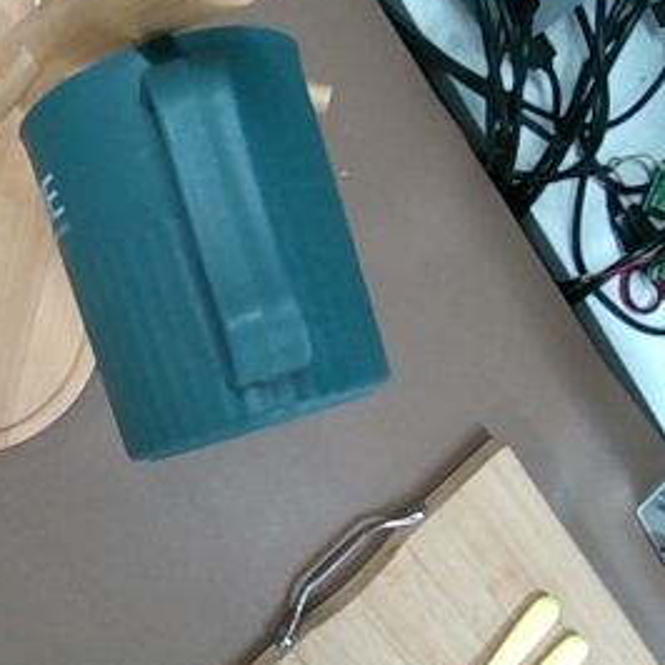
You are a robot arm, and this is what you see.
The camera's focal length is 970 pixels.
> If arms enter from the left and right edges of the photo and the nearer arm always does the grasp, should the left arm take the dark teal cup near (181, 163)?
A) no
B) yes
B) yes
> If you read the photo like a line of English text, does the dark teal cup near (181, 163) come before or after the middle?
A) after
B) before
B) before
